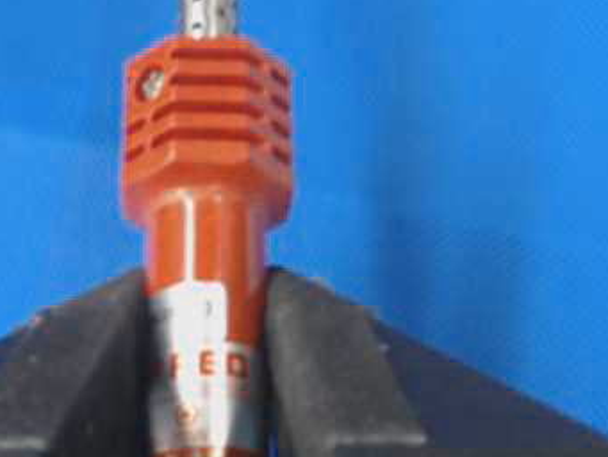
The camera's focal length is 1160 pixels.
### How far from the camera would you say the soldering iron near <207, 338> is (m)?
Around 0.15 m.

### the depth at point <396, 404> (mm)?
Roughly 95 mm.

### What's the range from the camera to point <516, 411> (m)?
That's 0.09 m.

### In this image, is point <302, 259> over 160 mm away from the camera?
Yes

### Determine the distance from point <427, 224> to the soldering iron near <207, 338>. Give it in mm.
approx 79 mm

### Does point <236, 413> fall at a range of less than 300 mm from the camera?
Yes

